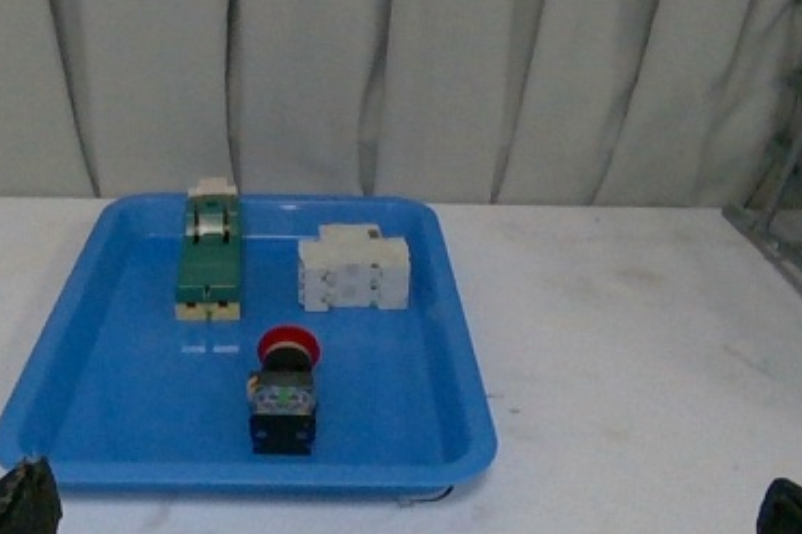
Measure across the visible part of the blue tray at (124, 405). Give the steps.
Physical span ≈ 26.5 cm
Opposite edges: (39, 339), (471, 346)
Apparent span = √((471 − 39)² + (346 − 339)²) = 432 px
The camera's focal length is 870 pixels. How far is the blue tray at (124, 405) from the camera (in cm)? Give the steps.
Depth = focal length × physical span / apparent span = 870 × 26.5 / 432 = 53.4 cm
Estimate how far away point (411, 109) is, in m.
0.71
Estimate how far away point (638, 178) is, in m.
0.74
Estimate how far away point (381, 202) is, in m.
0.70
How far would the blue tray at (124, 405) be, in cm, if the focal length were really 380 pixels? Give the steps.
Depth = focal length × physical span / apparent span = 380 × 26.5 / 432 = 23.3 cm
